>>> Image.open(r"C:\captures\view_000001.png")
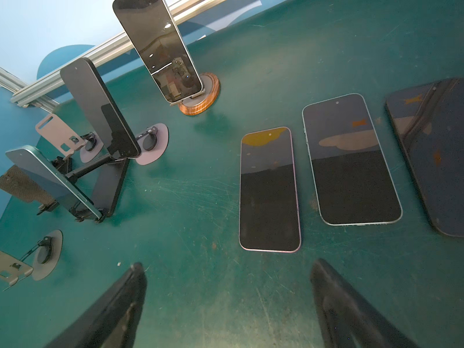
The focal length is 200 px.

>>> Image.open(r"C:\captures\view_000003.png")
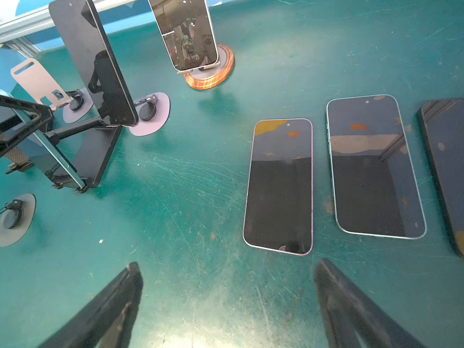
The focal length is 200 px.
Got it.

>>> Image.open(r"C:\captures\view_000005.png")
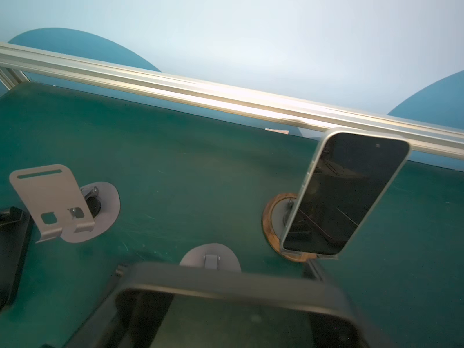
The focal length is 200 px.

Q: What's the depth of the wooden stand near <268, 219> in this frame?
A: 29.1 centimeters
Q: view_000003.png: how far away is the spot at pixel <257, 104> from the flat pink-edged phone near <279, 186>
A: 12.0 centimeters
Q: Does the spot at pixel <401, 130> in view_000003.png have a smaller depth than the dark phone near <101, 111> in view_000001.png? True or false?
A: true
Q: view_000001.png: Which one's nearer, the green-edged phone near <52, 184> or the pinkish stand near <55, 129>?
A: the green-edged phone
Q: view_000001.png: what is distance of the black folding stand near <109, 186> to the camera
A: 37.1 centimeters
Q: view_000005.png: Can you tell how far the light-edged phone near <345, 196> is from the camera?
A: 18.9 centimeters
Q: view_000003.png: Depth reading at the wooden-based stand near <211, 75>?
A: 30.8 centimeters
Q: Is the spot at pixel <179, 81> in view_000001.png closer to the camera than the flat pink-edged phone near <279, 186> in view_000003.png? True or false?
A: false
